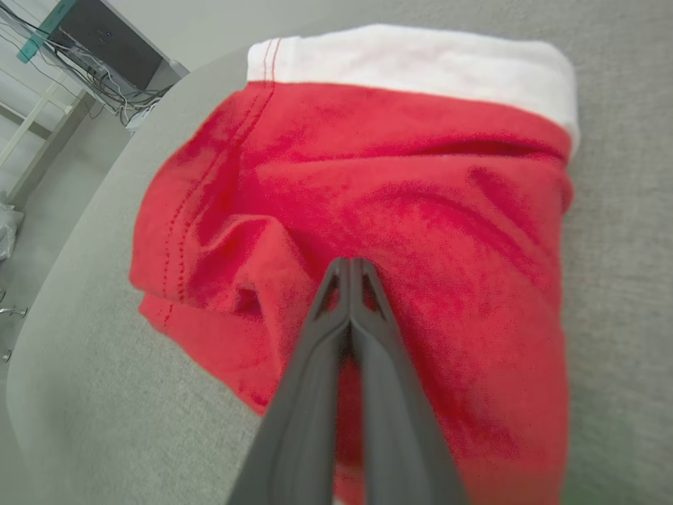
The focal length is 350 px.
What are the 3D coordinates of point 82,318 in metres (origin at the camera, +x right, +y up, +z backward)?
(-0.212, -0.055, -0.293)

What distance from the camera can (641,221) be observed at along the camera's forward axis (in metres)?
0.100

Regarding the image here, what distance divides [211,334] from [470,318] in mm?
88

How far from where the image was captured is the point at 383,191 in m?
0.106

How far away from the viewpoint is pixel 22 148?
7.253ft

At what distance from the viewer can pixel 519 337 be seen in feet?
0.279

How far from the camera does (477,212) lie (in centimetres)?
9.4

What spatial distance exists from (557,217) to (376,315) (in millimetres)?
61

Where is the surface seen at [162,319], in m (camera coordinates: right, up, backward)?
(-0.067, -0.026, -0.135)

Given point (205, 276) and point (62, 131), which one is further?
point (62, 131)

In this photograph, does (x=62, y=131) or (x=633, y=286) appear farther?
(x=62, y=131)

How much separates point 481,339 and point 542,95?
0.078 metres

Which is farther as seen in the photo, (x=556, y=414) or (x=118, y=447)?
(x=118, y=447)

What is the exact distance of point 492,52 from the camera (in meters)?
0.109

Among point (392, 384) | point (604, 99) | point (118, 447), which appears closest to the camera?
point (392, 384)

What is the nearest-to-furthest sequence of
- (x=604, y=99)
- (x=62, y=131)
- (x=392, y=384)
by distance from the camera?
(x=392, y=384) → (x=604, y=99) → (x=62, y=131)

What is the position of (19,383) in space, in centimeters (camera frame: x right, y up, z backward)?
(-29.6, -12.2, -32.4)

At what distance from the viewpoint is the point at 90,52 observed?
1614 mm

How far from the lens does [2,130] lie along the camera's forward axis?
2126 mm

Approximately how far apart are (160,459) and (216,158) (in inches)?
6.05

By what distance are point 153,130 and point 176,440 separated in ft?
1.247

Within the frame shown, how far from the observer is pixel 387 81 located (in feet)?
0.415

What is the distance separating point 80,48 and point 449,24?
6.668 feet
